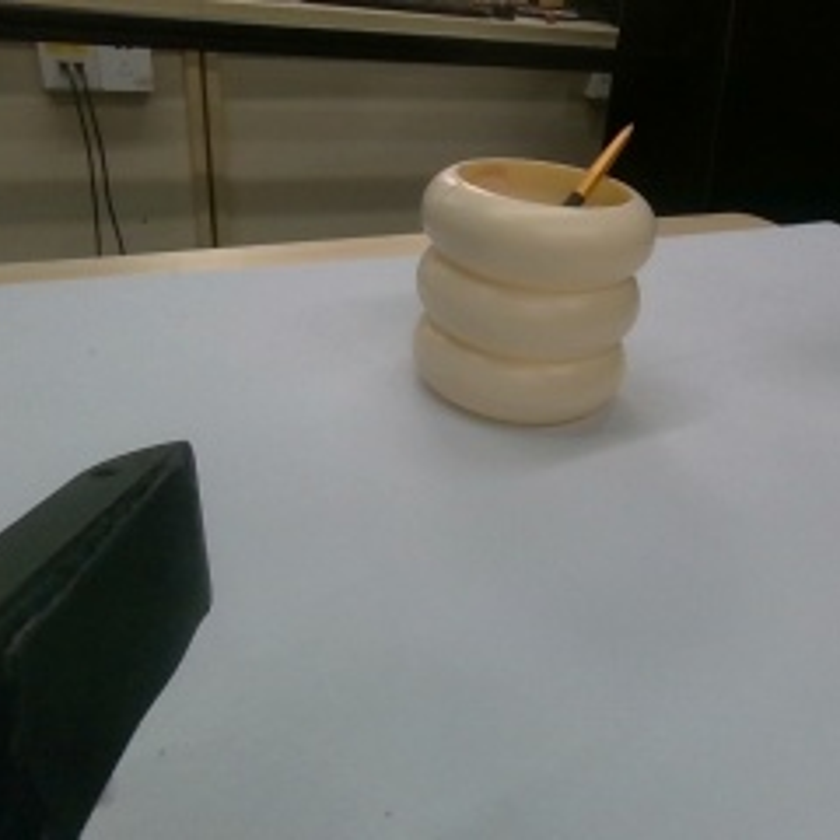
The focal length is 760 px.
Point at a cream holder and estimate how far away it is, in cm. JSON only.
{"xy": [526, 285], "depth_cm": 30.5}
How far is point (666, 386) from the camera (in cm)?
39.2
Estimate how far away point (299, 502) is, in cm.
27.9
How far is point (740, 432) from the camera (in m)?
0.36
